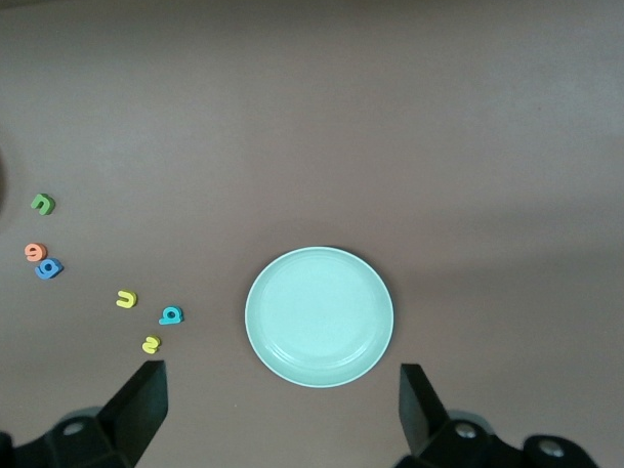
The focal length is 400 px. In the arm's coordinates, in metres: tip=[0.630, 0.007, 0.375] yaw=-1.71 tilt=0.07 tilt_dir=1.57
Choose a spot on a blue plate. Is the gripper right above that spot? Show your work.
Blue plate: pixel (318, 313)
Where the gripper would land: (320, 237)
Gap right in the picture ~ -0.004 m
Gap up in the picture ~ -0.106 m
Picture right, in the arm's axes = (cos(yaw), sin(yaw)) = (cos(-1.71), sin(-1.71)) = (-0.139, -0.990)
Picture up, in the arm's axes = (-sin(yaw), cos(yaw)) = (0.990, -0.139)
Move = gap right * picture right + gap up * picture up = -0.004 * (-0.139, -0.990) + (-0.106) * (0.990, -0.139) = (-0.104, 0.019) m
New position = tip + move = (0.630, 0.007) + (-0.104, 0.019) = (0.526, 0.026) m
Distance to move = sqrt((-0.104)**2 + 0.019**2) = 0.106 m
Lined up (within 0.02 m)? 0.106 >= 0.02, so no
